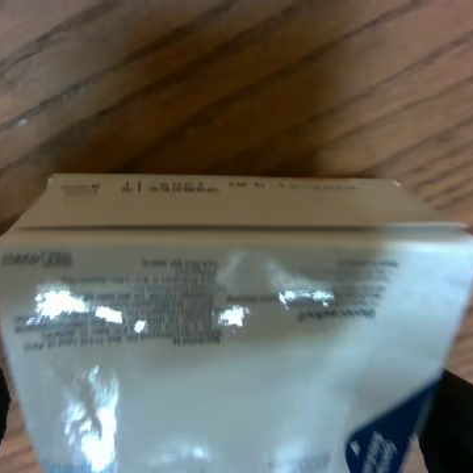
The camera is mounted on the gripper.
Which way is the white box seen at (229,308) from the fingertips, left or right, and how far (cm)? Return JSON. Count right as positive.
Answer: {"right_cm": 0.5}
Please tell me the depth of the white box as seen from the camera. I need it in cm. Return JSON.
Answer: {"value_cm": 7.3}
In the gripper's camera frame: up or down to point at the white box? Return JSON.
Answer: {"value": "up"}
